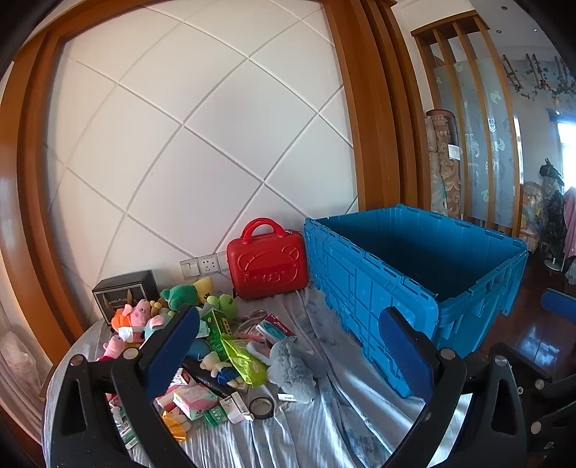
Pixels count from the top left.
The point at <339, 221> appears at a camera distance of 76.0 centimeters.
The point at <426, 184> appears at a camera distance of 101.5 centimeters.
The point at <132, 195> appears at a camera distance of 71.5 centimeters.
